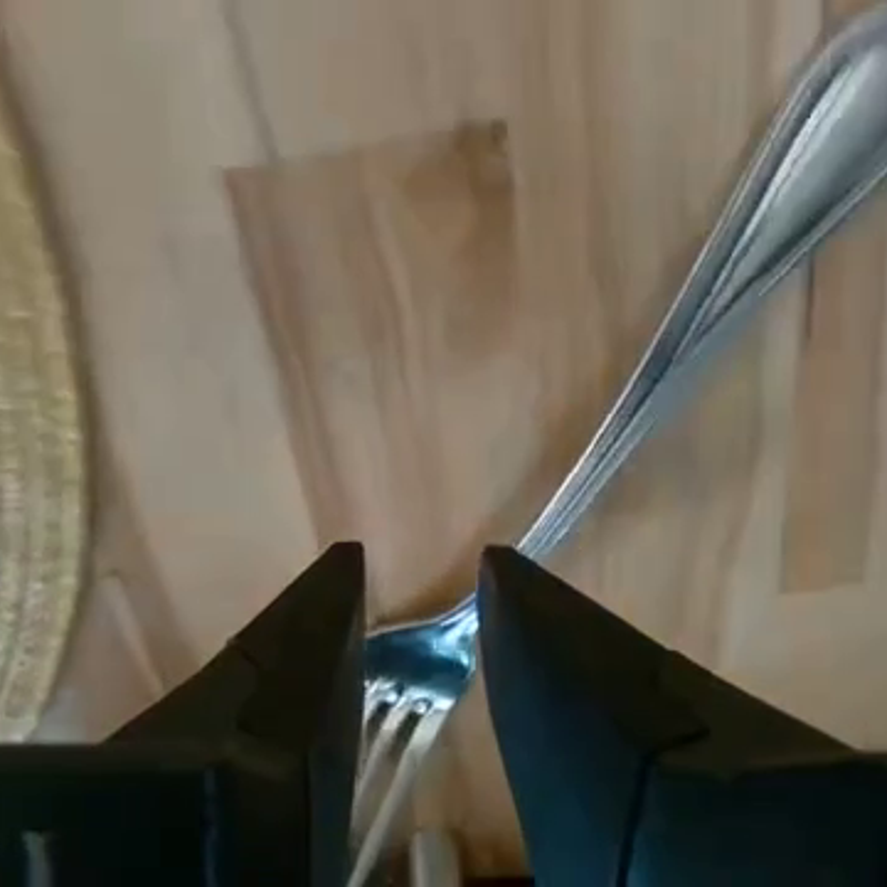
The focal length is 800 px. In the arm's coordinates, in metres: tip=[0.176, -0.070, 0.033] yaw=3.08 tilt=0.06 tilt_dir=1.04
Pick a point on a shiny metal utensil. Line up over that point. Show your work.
Shiny metal utensil: at (868, 99)
Going straight down, the gripper lands at: (425, 465)
Error right in the image ≈ 0.066 m
Error up in the image ≈ 0.062 m
Image right, in the arm's axes = (cos(yaw), sin(yaw)) = (cos(3.08), sin(3.08)) = (-0.998, 0.062)
Image up, in the arm's axes = (-sin(yaw), cos(yaw)) = (-0.062, -0.998)
Move = error right × image right + error up × image up = 0.066 × (-0.998, 0.062) + 0.062 × (-0.062, -0.998) = (-0.070, -0.058) m
New position = tip + move = (0.176, -0.070) + (-0.070, -0.058) = (0.106, -0.128) m
Distance to move = √((-0.070)² + (-0.058)²) = 0.091 m
Lined up already (within 0.02 m)? 0.091 ≥ 0.02, so no
